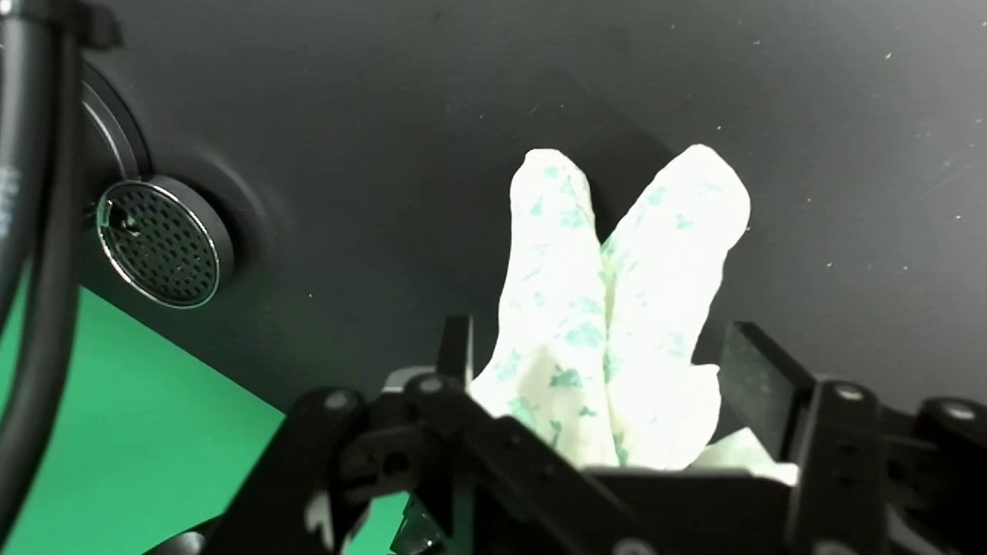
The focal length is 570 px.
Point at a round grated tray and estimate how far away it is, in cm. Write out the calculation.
Location: (162, 242)
Endpoints: (111, 186), (216, 291)
Span in pixels = sqrt((216 - 111)^2 + (291 - 186)^2) = 148 px
Physical span ≈ 9.0 cm
Distance from the camera = focal length * physical span / span in pixels = 570 * 9.0 / 148 = 34.7 cm
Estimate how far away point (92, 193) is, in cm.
36.8
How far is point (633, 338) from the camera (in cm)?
20.5
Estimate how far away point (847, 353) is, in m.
0.316
